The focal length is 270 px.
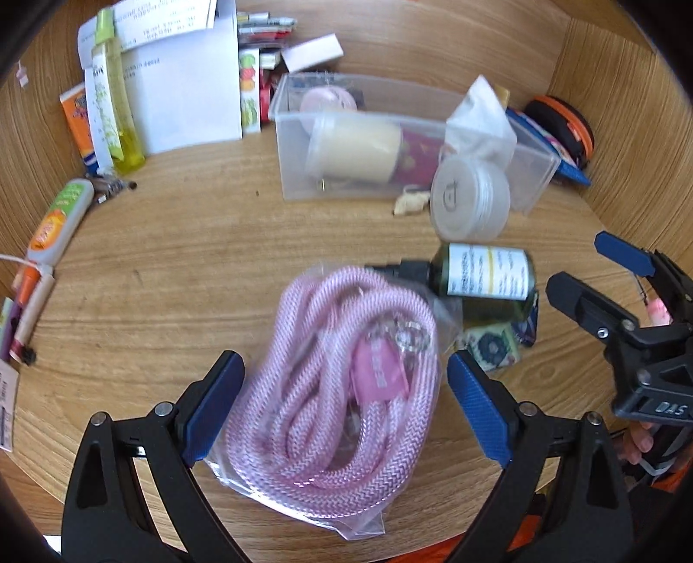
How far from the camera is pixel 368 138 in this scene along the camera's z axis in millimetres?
160

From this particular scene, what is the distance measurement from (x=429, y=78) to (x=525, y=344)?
0.416m

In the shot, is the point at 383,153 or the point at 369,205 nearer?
the point at 383,153

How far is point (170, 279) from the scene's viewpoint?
142mm

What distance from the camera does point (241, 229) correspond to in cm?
17.4

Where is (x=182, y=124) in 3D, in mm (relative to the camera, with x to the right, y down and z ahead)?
(-191, -181, 227)

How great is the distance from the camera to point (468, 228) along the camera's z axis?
0.513ft

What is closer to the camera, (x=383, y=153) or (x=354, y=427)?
(x=354, y=427)

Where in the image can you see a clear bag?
(329, 389)

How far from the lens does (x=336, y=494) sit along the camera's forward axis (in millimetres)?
68

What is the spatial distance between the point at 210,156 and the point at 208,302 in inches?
7.31

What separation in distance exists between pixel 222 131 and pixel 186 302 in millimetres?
224

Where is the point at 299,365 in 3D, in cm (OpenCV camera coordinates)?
(-1.9, 3.4, 10.2)

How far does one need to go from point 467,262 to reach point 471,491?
0.383ft

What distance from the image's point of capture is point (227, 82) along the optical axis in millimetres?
205

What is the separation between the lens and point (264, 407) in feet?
0.287

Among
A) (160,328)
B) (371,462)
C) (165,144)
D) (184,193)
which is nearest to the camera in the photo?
(371,462)

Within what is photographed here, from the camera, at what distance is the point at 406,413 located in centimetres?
8.8
